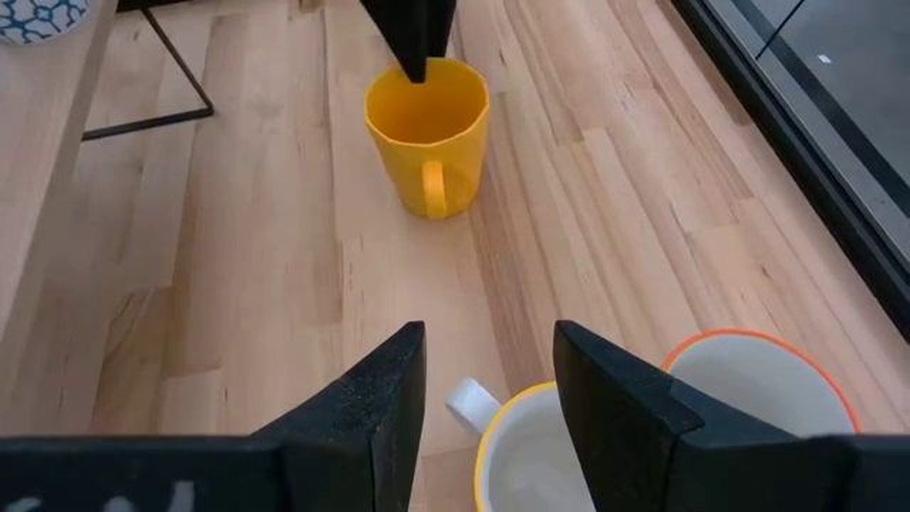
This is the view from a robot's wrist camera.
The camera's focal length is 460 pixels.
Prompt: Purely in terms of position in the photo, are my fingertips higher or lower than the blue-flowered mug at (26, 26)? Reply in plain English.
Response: The fingertips are lower in the photo.

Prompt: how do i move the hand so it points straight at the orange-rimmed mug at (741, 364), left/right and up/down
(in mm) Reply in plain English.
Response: Aiming the tool tip at the orange-rimmed mug at (741, 364) without moving forward requires 135 mm to the right and 75 mm down.

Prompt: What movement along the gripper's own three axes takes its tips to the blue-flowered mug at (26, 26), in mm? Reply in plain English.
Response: The arm brings its fingertips to the blue-flowered mug at (26, 26) by translating the gripper 283 mm to the left, 92 mm up and 231 mm forward.

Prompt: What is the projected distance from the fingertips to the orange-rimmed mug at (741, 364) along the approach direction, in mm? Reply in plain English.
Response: Looking down the gripper's axis, the fingertips are behind the orange-rimmed mug at (741, 364) by 102 mm.

